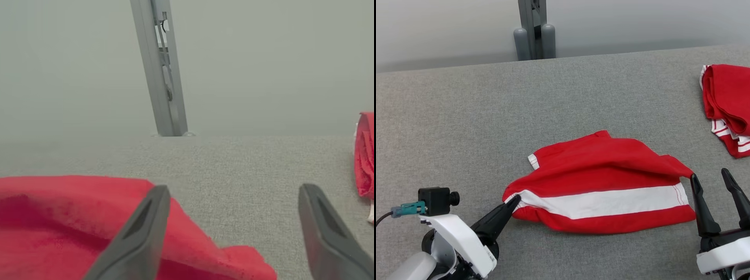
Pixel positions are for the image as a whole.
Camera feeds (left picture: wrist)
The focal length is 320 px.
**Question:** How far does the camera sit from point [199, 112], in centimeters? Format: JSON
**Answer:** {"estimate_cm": 73.5}

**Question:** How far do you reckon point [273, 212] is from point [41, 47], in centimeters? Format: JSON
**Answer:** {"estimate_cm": 66.5}

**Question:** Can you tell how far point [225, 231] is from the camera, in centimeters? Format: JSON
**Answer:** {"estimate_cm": 24.8}

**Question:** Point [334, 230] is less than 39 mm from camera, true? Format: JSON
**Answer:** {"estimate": false}

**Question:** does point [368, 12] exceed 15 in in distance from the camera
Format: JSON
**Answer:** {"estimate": true}

